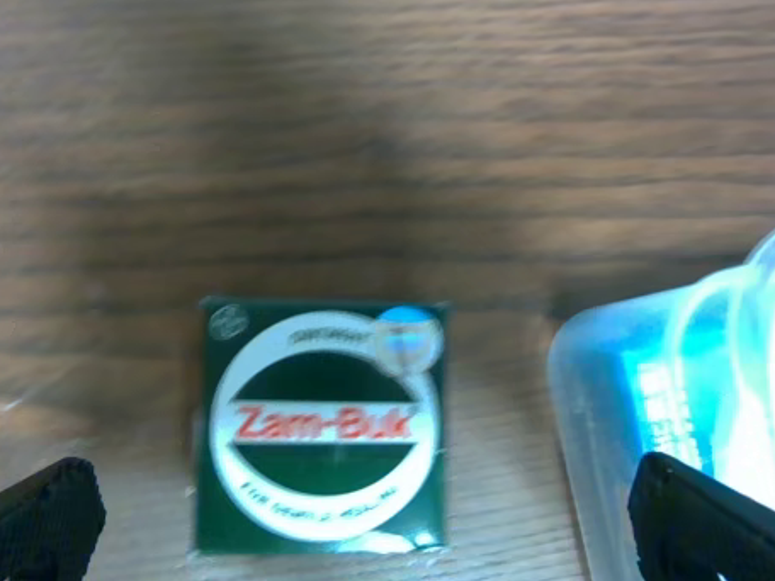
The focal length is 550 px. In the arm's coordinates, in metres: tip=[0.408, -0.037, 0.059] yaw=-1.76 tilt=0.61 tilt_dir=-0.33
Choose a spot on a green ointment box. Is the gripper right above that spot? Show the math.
Green ointment box: at (320, 449)
Where the gripper would land: (331, 452)
Gap right in the picture ≈ -0.003 m
Gap up in the picture ≈ 0.000 m
Picture right, in the arm's axes = (cos(yaw), sin(yaw)) = (cos(-1.76), sin(-1.76)) = (-0.188, -0.982)
Picture up, in the arm's axes = (-sin(yaw), cos(yaw)) = (0.982, -0.188)
Move = gap right * picture right + gap up * picture up = -0.003 * (-0.188, -0.982) + 0.000 * (0.982, -0.188) = (0.001, 0.003) m
New position = tip + move = (0.408, -0.037) + (0.001, 0.003) = (0.409, -0.034) m
Distance to move = sqrt(0.001^2 + 0.003^2) = 0.003 m
Lined up (within 0.02 m)? 0.003 < 0.02, so yes
